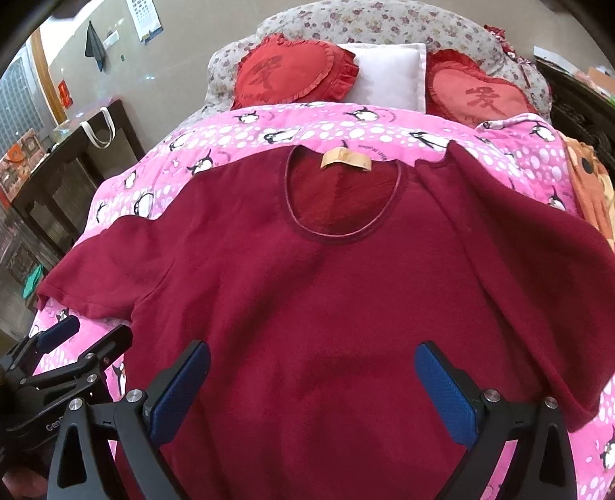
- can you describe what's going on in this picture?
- a plain dark red top is laid across a bed, with black gripper jaws with blue pads reaching in from the bottom of the view. behind it are some cushions and a floral padded headboard. there's a dark wooden piece of furniture off to the left and a few things hanging on the wall.
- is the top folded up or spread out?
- it's spread out, with its sleeves out to the sides.
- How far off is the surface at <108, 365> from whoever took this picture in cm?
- 10.5 centimeters
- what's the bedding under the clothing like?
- it's pink with white spots and little penguins on it.
